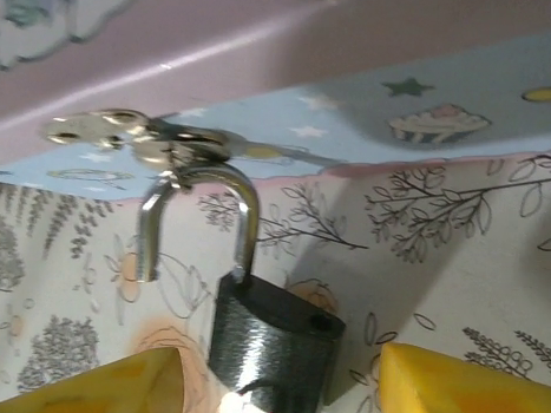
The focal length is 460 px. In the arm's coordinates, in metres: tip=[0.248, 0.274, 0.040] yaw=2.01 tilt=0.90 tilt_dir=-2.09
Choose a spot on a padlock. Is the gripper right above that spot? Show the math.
Padlock: at (270, 351)
Where the gripper would land: (303, 366)
Gap right in the image ~ -0.006 m
Gap up in the image ~ 0.003 m
Image right, in the arm's axes = (cos(yaw), sin(yaw)) = (cos(2.01), sin(2.01)) = (-0.425, 0.905)
Image up, in the arm's axes = (-sin(yaw), cos(yaw)) = (-0.905, -0.425)
Move = gap right * image right + gap up * image up = -0.006 * (-0.425, 0.905) + 0.003 * (-0.905, -0.425) = (0.000, -0.007) m
Goal = tip + move = (0.248, 0.274) + (0.000, -0.007) = (0.248, 0.267) m
Distance to move = sqrt(0.000**2 + (-0.007)**2) = 0.007 m
Lined up (within 0.02 m)? 0.007 < 0.02, so yes
